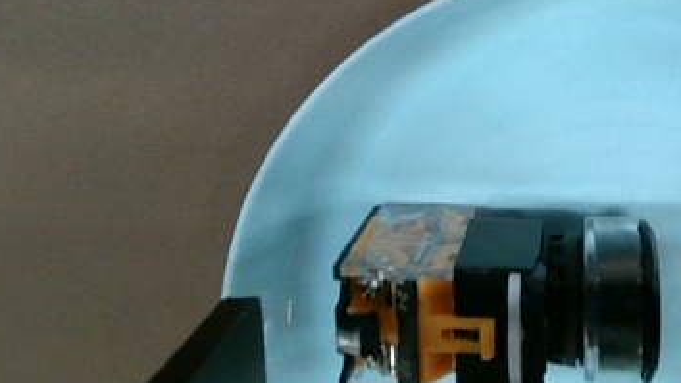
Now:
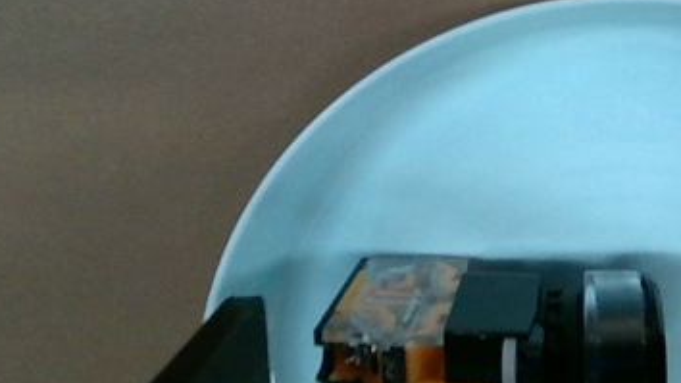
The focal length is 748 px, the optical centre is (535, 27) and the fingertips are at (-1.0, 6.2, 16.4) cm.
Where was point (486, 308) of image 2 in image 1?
[492, 249]
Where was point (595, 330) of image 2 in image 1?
[594, 270]
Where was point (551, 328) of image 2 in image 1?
[553, 267]
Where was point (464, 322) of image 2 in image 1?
[472, 260]
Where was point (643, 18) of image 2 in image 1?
out of view
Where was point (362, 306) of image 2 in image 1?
[376, 247]
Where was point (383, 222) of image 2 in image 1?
[395, 172]
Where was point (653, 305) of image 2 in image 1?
[648, 247]
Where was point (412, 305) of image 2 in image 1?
[423, 246]
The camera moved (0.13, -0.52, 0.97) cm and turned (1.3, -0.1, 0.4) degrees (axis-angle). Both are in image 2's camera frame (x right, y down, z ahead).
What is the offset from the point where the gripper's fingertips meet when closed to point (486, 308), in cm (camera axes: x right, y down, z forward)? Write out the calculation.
In image 1: (492, 249)
Lens distortion: small
Corrected for the turn = (492, 249) rotated by (-1.3, 0.1, -0.4) degrees = (495, 268)
Parallax in y = 268 - 308 = -40 px
Pixels from centre = 268 - 27 = 241 px
Depth = (focal length * move down - pixels from centre * move ahead) / parallax = (748 * (-0.52) - 241 * 0.97) / (-40) = (-388.96 - 233.77) / (-40) = -622.73 / (-40) = 15.6 cm
Right of the camera = (x - centre x) * depth / focal length = (486 - 535) * 15.6 / 748 = -1.0 cm
Down from the camera = (y - centre y) * depth / focal length = (308 - 27) * 15.6 / 748 = 5.9 cm
Offset = (right, down, depth) - fingertips = (-1.0, 5.9, 15.6) - (-1.0, 6.2, 16.4) = (0.0, -0.3, -0.8) cm
Is that point where the fingertips would close? yes
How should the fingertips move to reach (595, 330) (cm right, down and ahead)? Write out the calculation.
In image 1: (594, 270)
Lens distortion: small
Corrected for the turn = (594, 270) rotated by (-1.3, 0.1, -0.4) degrees = (598, 289)
Parallax in y = 289 - 330 = -41 px
Pixels from centre = 289 - 27 = 262 px
Depth = (focal length * move down - pixels from centre * move ahead) / parallax = (748 * (-0.52) - 262 * 0.97) / (-41) = (-388.96 - 254.14) / (-41) = -643.1 / (-41) = 15.7 cm
Right of the camera = (x - centre x) * depth / focal length = (595 - 535) * 15.7 / 748 = 1.3 cm
Down from the camera = (y - centre y) * depth / focal length = (330 - 27) * 15.7 / 748 = 6.4 cm
Offset = (right, down, depth) - fingertips = (1.3, 6.4, 15.7) - (-1.0, 6.2, 16.4) = (2.3, 0.2, -0.7) cm
Is that point where the fingertips would close? maybe
